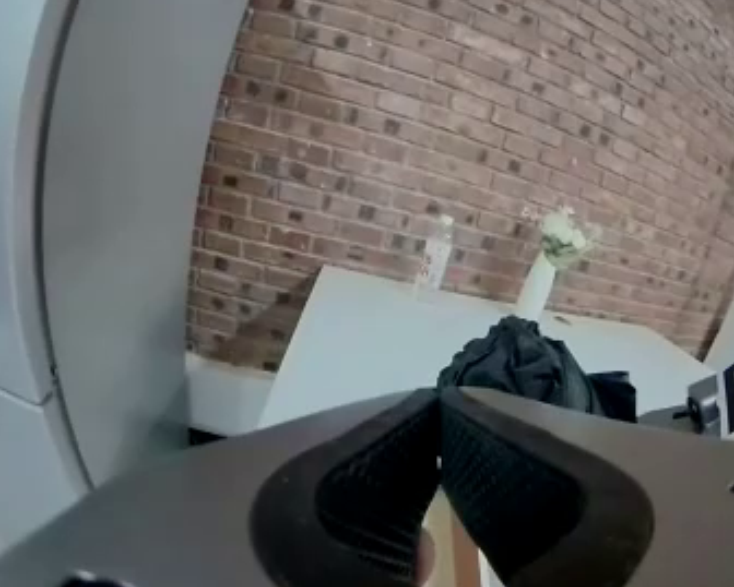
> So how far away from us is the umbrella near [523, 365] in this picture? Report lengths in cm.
about 14.9 cm
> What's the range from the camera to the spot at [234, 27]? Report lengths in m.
about 0.577 m
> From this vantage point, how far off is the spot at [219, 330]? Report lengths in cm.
about 97.8 cm
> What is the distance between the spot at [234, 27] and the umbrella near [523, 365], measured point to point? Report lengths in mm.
about 841 mm
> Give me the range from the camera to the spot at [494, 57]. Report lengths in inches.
about 26.4 in
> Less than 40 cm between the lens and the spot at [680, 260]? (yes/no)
no
